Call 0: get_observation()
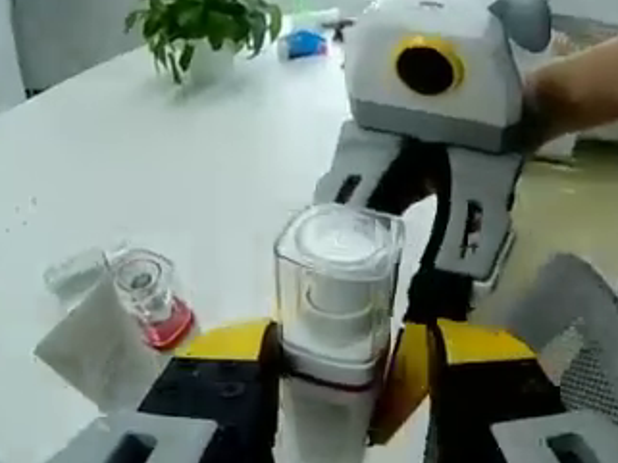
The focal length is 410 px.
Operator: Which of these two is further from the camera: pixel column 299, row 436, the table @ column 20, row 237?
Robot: The table @ column 20, row 237
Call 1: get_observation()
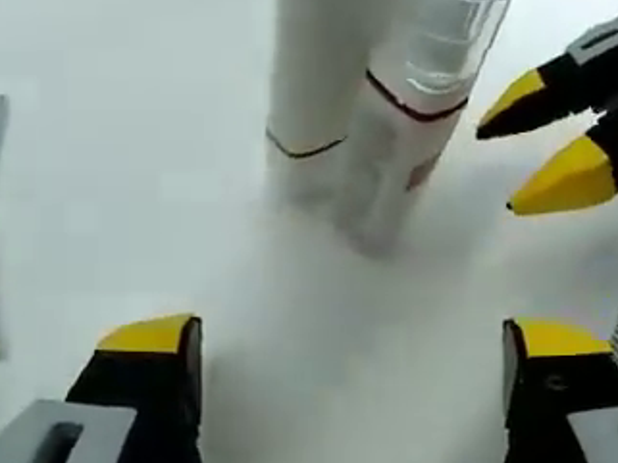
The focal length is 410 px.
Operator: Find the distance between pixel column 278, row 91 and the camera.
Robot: Around 5.7 in
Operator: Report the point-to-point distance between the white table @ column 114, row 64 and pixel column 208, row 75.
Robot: Around 2.6 in
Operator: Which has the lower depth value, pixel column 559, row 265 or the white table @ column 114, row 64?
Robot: Pixel column 559, row 265
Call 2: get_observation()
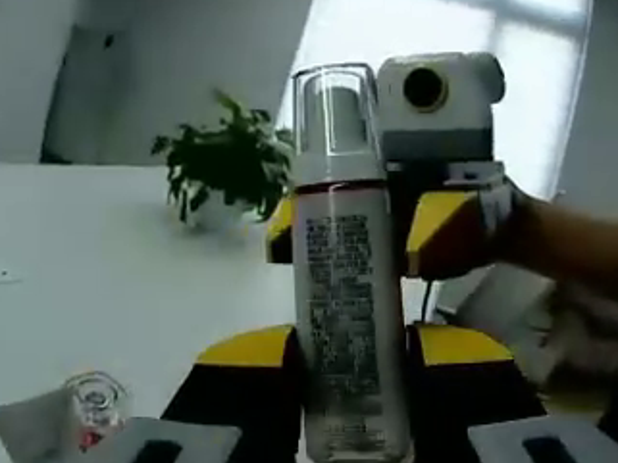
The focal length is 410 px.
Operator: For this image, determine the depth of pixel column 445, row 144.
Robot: Around 8.4 in
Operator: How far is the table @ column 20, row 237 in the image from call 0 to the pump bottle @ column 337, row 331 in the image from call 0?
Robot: Around 23.7 in
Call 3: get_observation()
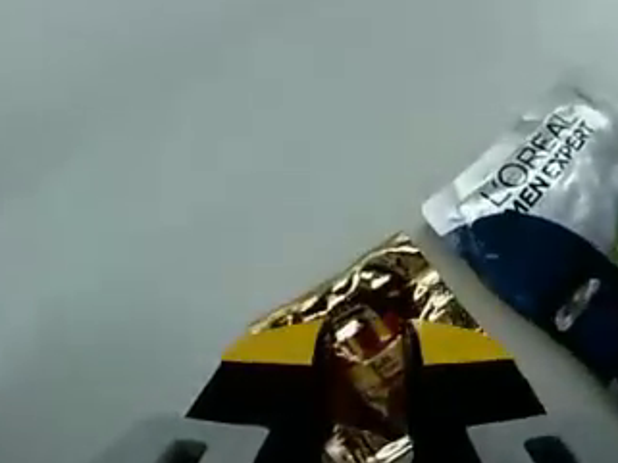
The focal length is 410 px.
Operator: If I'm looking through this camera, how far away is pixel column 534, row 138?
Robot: Around 6.0 in
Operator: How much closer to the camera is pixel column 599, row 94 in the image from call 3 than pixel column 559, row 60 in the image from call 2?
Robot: 71.2 in
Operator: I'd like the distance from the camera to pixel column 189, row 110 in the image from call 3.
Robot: Around 7.3 in
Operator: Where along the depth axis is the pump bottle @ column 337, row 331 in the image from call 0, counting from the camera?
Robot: Around 4.1 in
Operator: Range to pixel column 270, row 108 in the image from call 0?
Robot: Around 33.2 in
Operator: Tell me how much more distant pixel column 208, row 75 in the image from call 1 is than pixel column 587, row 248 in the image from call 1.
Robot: Around 1.3 in
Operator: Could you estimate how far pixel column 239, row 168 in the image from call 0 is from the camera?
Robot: Around 25.6 in
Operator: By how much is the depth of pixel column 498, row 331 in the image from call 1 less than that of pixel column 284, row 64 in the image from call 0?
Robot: 37.0 in
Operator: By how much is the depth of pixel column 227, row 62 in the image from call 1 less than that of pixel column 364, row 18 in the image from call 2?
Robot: 82.0 in
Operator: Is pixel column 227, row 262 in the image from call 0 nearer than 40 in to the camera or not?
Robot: Yes
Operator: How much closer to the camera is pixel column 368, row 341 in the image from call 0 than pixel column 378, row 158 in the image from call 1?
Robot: 1.2 in
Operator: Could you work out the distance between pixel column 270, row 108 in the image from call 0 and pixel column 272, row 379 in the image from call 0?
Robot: Around 31.6 in
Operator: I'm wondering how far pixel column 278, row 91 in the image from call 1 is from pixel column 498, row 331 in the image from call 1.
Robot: Around 5.6 in
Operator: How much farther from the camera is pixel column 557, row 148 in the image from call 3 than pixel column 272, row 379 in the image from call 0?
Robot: 1.8 in
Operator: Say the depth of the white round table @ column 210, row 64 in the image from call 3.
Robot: Around 7.7 in
